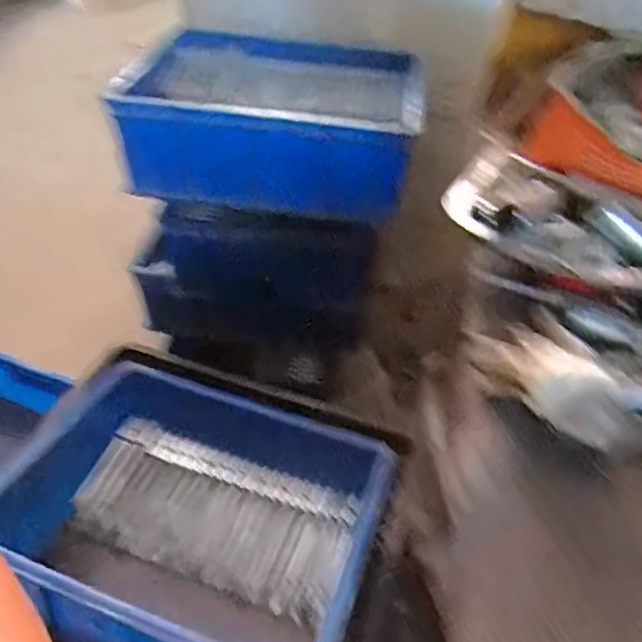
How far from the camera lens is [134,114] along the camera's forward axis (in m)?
0.733

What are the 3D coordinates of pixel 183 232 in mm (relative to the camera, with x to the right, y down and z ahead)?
(-210, -136, 879)

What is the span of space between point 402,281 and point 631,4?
75.9cm

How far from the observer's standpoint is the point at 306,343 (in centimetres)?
114.0

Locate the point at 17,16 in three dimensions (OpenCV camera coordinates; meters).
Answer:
(-1.177, -1.181, 2.235)

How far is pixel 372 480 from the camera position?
595 millimetres

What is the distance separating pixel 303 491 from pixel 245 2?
1.068 m

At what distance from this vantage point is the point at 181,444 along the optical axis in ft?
2.195

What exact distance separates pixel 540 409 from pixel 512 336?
57mm

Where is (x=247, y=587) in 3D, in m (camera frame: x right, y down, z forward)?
(-0.077, 0.278, 0.600)

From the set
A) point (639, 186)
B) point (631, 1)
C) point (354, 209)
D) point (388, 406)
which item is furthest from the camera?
point (388, 406)

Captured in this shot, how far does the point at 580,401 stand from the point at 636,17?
349 millimetres

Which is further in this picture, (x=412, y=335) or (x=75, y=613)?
(x=412, y=335)

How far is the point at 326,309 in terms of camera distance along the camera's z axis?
1.080 metres

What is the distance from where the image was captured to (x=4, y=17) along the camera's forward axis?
220.4 centimetres

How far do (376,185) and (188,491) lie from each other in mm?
478

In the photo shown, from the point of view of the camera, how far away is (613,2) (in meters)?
0.488

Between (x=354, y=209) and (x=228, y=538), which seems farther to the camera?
(x=354, y=209)

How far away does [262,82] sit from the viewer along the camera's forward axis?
89.7cm

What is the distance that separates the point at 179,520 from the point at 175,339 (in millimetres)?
466

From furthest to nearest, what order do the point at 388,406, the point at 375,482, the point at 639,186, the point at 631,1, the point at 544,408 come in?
the point at 388,406 > the point at 375,482 > the point at 631,1 > the point at 639,186 > the point at 544,408

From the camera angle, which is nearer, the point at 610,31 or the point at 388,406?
the point at 610,31

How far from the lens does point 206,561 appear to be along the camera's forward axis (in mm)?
614
